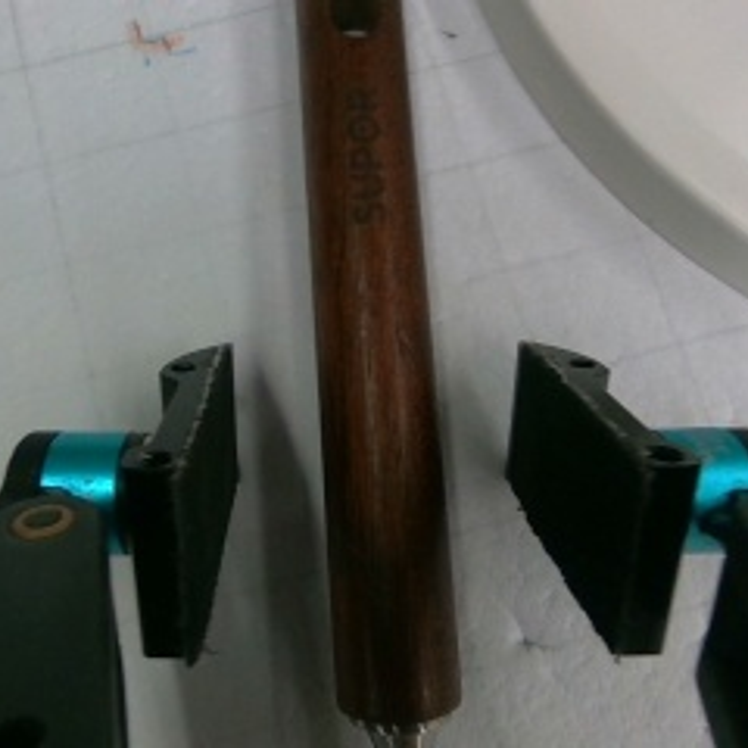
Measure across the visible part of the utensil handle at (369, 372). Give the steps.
Real span ~ 1.6 cm
Edges: (320, 376), (432, 369)
Span in the image = sqrt((432 - 320)**2 + (376 - 369)**2) = 112 px
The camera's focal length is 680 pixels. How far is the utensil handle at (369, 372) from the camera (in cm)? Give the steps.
Depth = focal length * real span / span in the image = 680 * 1.6 / 112 = 9.7 cm
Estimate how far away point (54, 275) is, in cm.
11.6
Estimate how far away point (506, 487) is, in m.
0.109
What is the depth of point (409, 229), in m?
0.103
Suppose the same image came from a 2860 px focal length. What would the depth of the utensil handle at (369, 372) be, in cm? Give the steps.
Depth = focal length * real span / span in the image = 2860 * 1.6 / 112 = 40.9 cm
